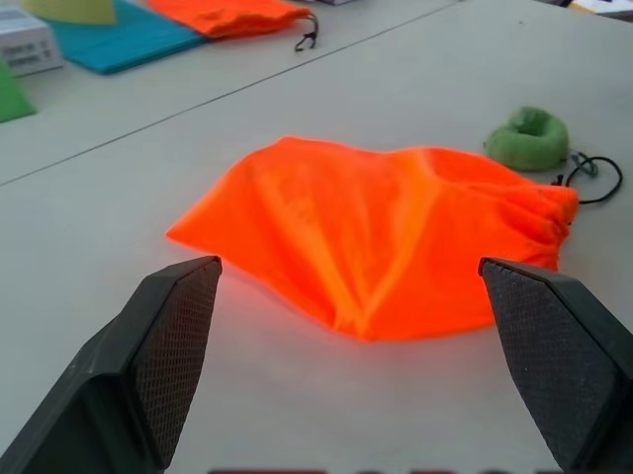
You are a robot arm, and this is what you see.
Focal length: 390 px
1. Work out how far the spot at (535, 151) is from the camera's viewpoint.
Around 10.5 inches
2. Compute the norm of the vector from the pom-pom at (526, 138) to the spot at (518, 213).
Around 4.8 inches
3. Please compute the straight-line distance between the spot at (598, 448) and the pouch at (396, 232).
Around 4.8 inches
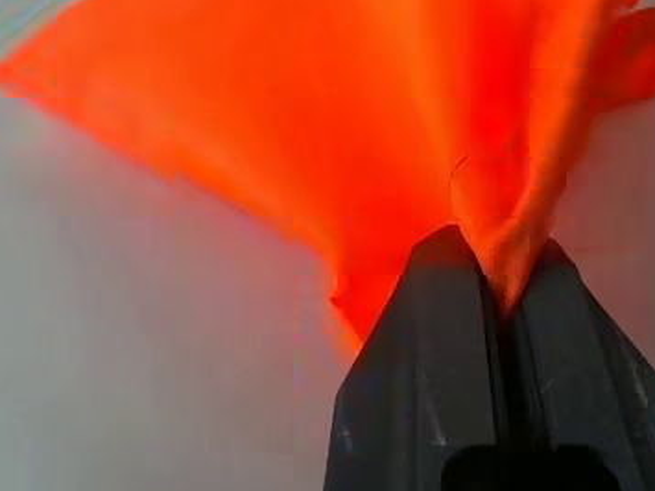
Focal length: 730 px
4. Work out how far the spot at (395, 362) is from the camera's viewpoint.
Around 2.7 inches
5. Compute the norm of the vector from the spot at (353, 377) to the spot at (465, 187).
Around 1.1 inches
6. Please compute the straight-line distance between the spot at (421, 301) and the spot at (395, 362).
Around 0.3 inches
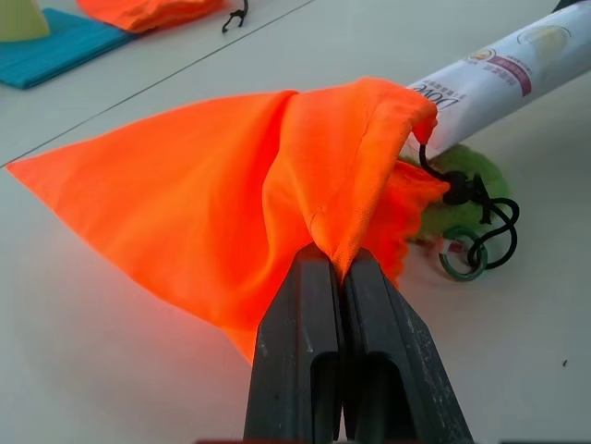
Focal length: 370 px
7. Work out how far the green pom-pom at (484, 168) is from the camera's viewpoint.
Around 6.9 inches
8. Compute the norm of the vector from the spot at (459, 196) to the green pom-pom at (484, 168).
Around 1.2 inches
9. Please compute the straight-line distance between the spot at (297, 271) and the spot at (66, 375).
Around 5.3 inches
